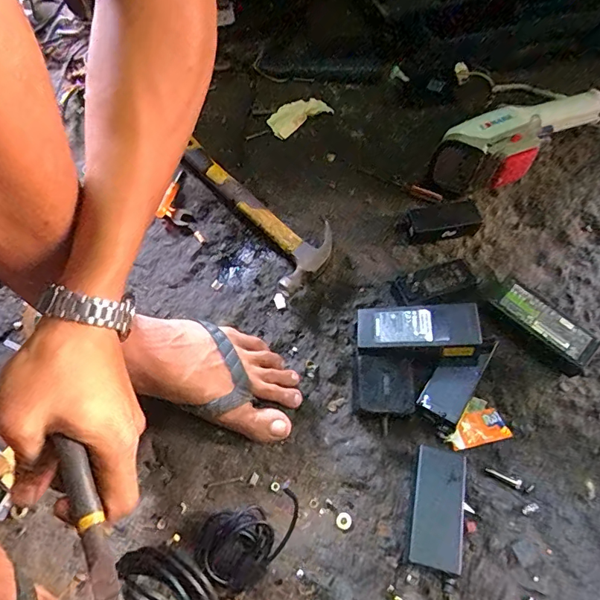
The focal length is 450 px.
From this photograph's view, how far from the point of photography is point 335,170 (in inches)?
24.23

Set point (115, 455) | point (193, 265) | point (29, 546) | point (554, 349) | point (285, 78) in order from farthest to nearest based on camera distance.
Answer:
1. point (285, 78)
2. point (193, 265)
3. point (554, 349)
4. point (29, 546)
5. point (115, 455)

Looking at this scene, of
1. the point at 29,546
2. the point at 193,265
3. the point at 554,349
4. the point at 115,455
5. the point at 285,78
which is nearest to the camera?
the point at 115,455

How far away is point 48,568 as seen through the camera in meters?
0.416

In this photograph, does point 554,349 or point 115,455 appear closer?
point 115,455

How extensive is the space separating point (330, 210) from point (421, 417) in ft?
0.922

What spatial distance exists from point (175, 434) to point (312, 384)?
149mm

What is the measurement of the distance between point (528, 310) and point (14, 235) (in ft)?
1.571

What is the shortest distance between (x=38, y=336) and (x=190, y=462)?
0.768 feet

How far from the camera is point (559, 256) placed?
1.855 ft

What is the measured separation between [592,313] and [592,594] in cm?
28.6

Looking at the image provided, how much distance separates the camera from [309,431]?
47.3cm

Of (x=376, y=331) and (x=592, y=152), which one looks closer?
(x=376, y=331)

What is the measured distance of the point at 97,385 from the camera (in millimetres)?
273

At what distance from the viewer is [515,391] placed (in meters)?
0.486

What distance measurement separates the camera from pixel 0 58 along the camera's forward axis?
19.5 cm

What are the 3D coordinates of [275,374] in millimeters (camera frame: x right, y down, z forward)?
(-25, 76, 467)

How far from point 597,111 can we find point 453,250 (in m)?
0.281

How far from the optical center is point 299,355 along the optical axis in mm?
509

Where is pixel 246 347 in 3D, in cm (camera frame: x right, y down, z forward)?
(-5.5, 4.9, 47.1)

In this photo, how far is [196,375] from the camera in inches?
16.95

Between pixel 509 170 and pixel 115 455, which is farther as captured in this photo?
pixel 509 170

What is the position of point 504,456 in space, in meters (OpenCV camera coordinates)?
(0.208, 0.160, 0.463)
